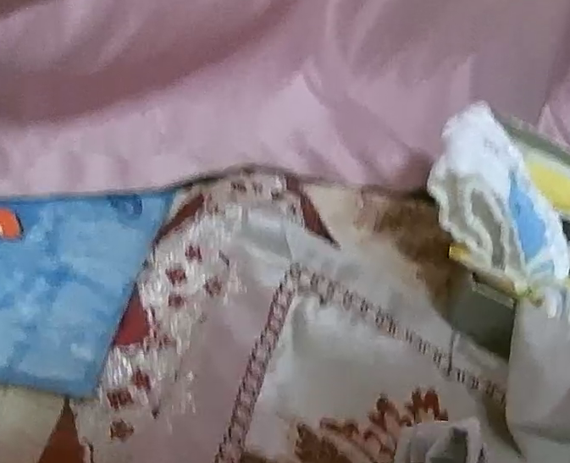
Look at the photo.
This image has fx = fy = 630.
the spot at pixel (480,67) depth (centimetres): 50.7
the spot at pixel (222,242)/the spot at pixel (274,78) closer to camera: spot at pixel (222,242)
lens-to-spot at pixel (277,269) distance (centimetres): 29.3
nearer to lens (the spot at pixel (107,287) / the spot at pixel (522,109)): spot at pixel (107,287)
